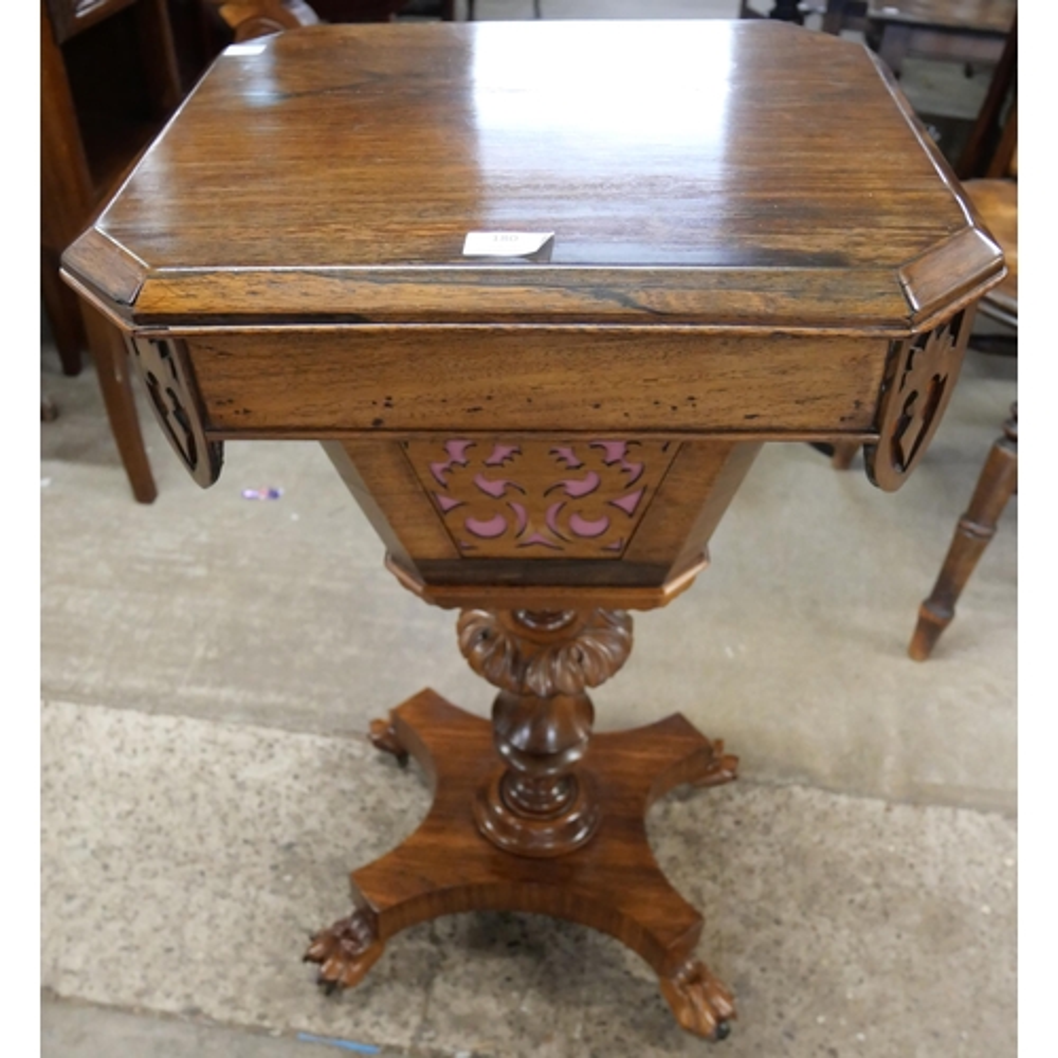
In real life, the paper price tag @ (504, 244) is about 5.2 cm long.
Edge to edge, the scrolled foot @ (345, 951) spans 5.2 cm.
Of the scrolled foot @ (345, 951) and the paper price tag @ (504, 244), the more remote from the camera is the scrolled foot.
